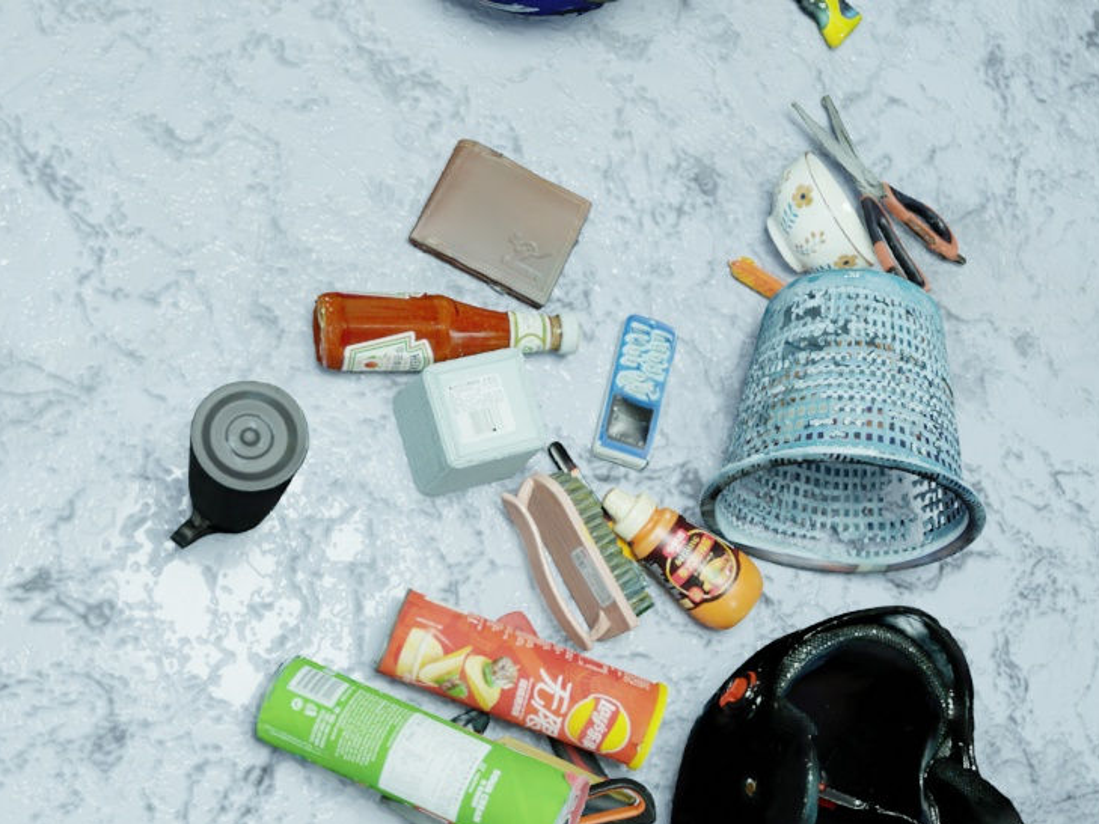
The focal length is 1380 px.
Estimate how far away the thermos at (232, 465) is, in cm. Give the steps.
Opposite edges: (239, 381), (239, 533)
Actual span across the view ≈ 10.2 cm
Span in the image = 533 − 381 = 152 px
Depth = focal length × actual span ÷ span in the image = 1380 × 10.2 ÷ 152 = 92.6 cm
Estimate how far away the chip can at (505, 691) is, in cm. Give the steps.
Opposite edges: (392, 630), (658, 730)
Actual span across the view ≈ 21.6 cm
Span in the image = √((658 − 392)² + (730 − 630)²) = 284 px
Depth = focal length × actual span ÷ span in the image = 1380 × 21.6 ÷ 284 = 105.0 cm
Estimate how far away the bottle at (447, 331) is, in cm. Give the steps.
Opposite edges: (313, 331), (580, 331)
Actual span across the view ≈ 20.9 cm
Span in the image = 580 − 313 = 267 px
Depth = focal length × actual span ÷ span in the image = 1380 × 20.9 ÷ 267 = 108.0 cm
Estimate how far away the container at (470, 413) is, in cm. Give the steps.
Opposite edges: (401, 441), (536, 403)
Actual span across the view ≈ 10.7 cm
Span in the image = √((536 − 401)² + (441 − 403)²) = 140 px
Depth = focal length × actual span ÷ span in the image = 1380 × 10.7 ÷ 140 = 105.5 cm
